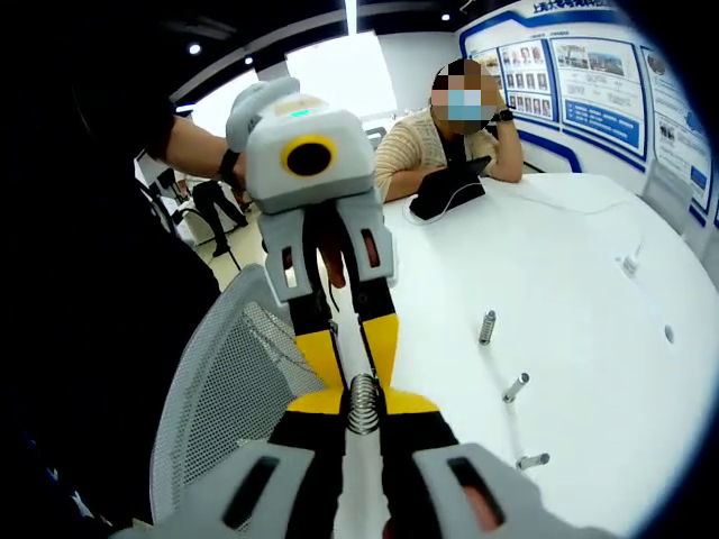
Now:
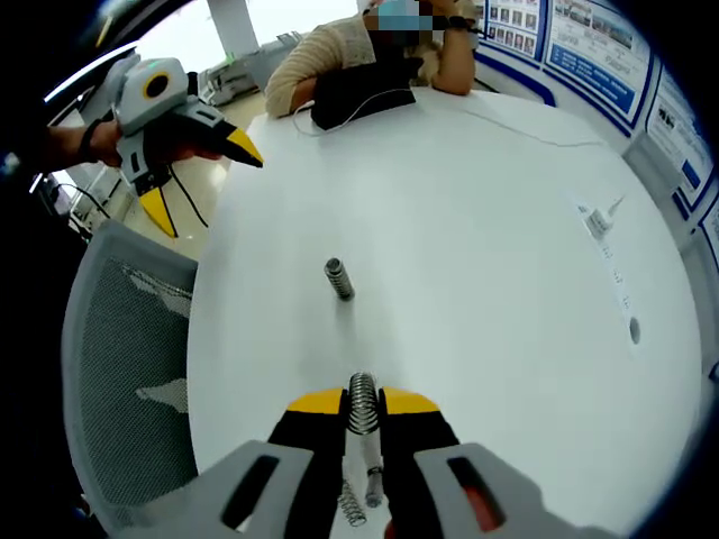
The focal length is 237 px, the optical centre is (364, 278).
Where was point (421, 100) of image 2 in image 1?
[489, 191]
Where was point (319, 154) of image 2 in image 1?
[428, 241]
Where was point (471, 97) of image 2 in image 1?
[523, 182]
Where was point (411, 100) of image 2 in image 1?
[482, 192]
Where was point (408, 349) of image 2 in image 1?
[529, 371]
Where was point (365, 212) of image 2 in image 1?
[481, 285]
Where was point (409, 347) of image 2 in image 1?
[529, 370]
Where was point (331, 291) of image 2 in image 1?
[472, 340]
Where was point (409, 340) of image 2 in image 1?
[529, 366]
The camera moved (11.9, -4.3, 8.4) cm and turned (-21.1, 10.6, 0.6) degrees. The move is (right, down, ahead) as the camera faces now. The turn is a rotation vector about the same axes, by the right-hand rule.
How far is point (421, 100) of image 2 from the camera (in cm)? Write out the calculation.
In image 1: (489, 191)
Lens distortion: too large to triangulate
Depth ~ 42.2 cm
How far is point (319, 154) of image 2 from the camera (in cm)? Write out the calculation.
In image 1: (428, 241)
Lens distortion: too large to triangulate
Depth ~ 34.1 cm
